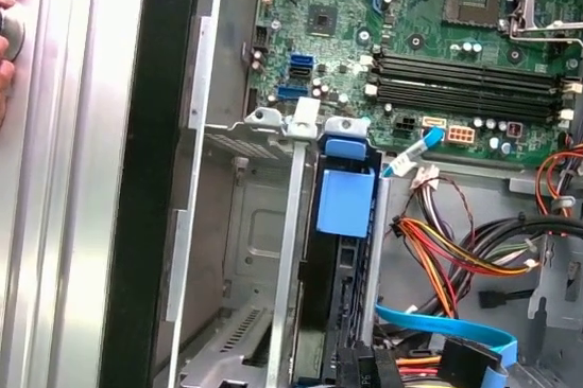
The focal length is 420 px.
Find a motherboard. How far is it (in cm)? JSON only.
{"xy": [390, 33], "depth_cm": 31.3}
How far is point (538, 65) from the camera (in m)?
0.314
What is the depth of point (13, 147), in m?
0.331
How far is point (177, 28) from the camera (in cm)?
15.7
